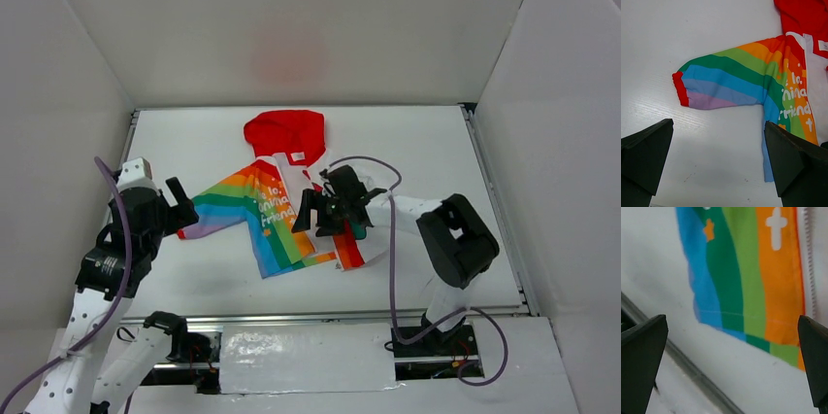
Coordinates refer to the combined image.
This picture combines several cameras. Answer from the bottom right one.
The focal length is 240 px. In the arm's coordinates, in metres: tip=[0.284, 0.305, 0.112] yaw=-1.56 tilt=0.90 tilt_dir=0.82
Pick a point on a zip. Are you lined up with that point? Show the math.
Zip: at (806, 237)
Where the gripper would land if lowered vertically: (796, 293)
Gap right in the image ≈ 0.006 m
Gap up in the image ≈ 0.047 m
Image right, in the arm's axes = (cos(yaw), sin(yaw)) = (cos(-1.56), sin(-1.56)) = (0.011, -1.000)
Image up, in the arm's axes = (-sin(yaw), cos(yaw)) = (1.000, 0.011)
Move = gap right × image right + gap up × image up = 0.006 × (0.011, -1.000) + 0.047 × (1.000, 0.011) = (0.047, -0.005) m
New position = tip + move = (0.284, 0.305) + (0.047, -0.005) = (0.331, 0.300) m
Length of the move = √(0.047² + (-0.005)²) = 0.047 m
Lined up (within 0.02 m)? 0.047 ≥ 0.02, so no
